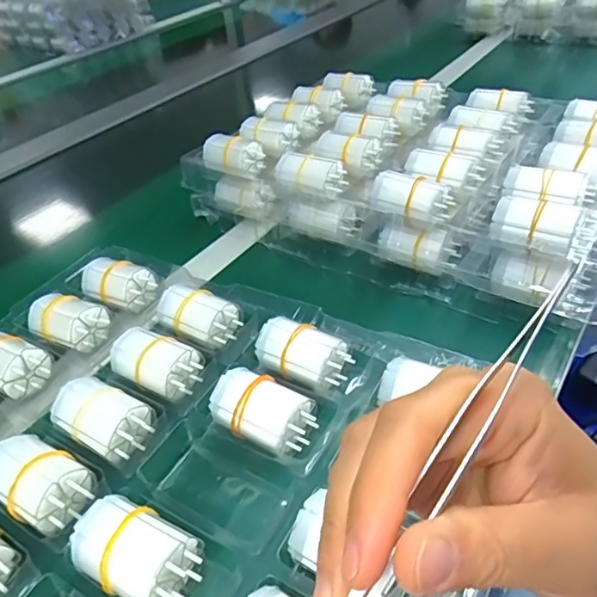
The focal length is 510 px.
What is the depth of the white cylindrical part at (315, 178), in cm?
47.1
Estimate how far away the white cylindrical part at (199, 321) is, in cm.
39.8
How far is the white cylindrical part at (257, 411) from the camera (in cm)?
32.2
